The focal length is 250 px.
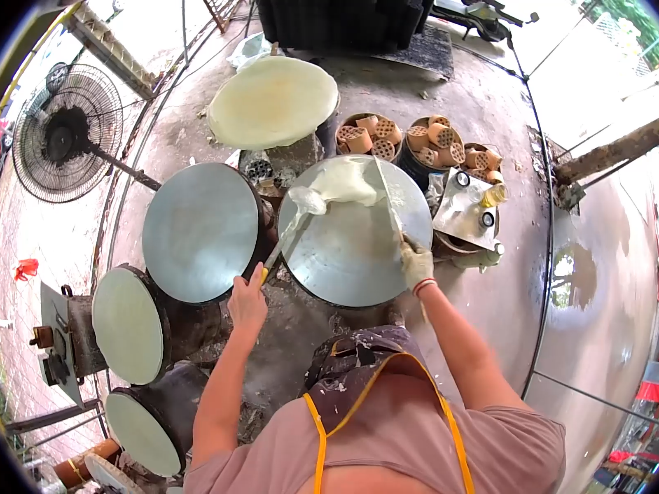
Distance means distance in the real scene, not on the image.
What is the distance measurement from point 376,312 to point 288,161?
954 millimetres

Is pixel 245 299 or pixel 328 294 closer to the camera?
pixel 245 299

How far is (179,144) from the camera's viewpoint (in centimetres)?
161.3

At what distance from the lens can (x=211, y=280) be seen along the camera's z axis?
0.596 metres

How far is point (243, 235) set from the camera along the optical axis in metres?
0.622

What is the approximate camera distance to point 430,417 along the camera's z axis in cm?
20.9

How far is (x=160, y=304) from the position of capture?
2.024 ft

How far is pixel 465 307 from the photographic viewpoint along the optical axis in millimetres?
1462

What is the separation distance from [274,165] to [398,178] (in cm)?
52.8

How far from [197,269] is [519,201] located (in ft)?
6.858

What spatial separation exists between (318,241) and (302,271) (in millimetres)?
84

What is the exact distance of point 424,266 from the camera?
516 mm

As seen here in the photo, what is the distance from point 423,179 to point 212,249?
988 millimetres

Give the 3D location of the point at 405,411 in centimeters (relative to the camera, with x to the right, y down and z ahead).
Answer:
(8.4, 18.7, 23.3)

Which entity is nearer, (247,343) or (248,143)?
(247,343)

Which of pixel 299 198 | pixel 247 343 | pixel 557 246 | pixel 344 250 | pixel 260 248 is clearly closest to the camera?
pixel 247 343

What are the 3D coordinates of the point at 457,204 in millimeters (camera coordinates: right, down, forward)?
(533, -180, 953)

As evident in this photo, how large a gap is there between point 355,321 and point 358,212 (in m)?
0.923

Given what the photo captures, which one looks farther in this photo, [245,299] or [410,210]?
[410,210]

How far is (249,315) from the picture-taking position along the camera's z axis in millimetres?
457

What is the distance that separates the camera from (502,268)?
1422 mm

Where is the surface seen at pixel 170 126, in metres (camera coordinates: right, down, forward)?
(-1.346, -1.009, 1.631)

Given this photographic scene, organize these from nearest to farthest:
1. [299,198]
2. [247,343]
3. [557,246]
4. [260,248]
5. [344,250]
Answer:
[247,343], [299,198], [344,250], [260,248], [557,246]
